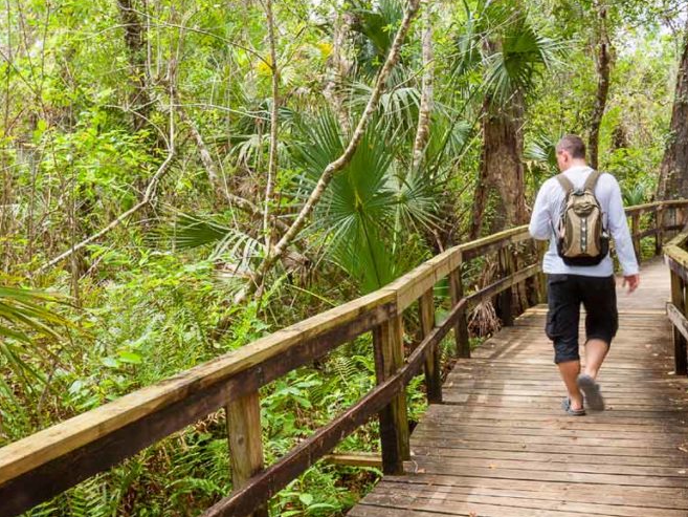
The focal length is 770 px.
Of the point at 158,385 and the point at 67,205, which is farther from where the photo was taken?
the point at 67,205

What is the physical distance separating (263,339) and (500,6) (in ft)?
22.2

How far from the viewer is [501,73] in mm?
8916

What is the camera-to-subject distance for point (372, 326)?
4.21 m

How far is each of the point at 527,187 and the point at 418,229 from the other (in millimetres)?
5328

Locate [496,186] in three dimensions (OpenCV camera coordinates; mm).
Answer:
(1970, -932, 10002)

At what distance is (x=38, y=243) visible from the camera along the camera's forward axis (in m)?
7.65

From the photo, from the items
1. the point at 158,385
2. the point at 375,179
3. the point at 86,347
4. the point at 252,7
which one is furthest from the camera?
the point at 252,7

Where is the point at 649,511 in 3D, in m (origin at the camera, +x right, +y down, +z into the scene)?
(1.49, 1.23, 3.78)

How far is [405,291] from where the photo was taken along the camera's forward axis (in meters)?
4.74

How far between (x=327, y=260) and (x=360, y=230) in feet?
3.75

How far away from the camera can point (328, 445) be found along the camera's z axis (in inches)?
139

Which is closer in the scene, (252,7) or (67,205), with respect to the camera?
(67,205)

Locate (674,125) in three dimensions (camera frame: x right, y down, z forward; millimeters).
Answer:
(6677, -2684, 15787)

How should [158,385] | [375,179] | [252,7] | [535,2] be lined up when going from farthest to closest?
[535,2]
[252,7]
[375,179]
[158,385]

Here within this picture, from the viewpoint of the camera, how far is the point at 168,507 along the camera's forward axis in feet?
14.4

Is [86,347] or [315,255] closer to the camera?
[86,347]

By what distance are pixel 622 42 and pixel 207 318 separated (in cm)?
1506

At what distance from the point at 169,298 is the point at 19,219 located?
2.59 metres

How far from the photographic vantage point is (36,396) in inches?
183

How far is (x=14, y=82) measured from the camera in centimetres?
792

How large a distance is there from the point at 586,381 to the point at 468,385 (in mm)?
1103

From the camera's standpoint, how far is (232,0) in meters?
9.24
